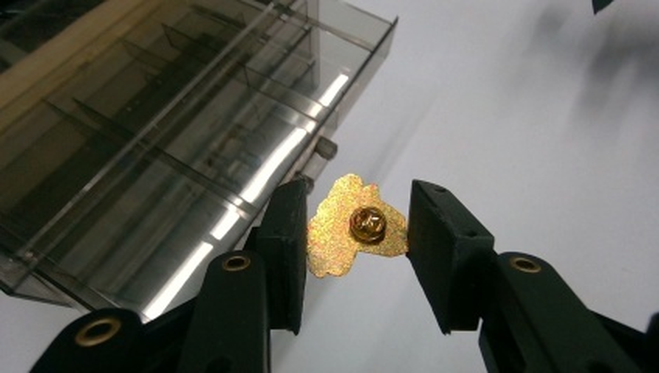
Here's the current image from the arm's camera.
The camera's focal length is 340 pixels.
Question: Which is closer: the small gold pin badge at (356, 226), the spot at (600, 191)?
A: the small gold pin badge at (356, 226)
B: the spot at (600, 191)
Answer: A

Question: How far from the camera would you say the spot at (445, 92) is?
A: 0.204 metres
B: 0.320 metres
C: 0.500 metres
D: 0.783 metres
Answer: B

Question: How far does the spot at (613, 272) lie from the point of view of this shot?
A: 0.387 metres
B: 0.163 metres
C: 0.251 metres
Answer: C

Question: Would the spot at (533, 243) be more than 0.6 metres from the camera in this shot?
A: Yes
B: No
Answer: B

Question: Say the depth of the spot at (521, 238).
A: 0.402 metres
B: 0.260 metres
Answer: B

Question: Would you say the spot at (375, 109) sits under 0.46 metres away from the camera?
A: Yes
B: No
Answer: A

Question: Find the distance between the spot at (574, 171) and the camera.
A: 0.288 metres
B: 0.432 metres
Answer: A

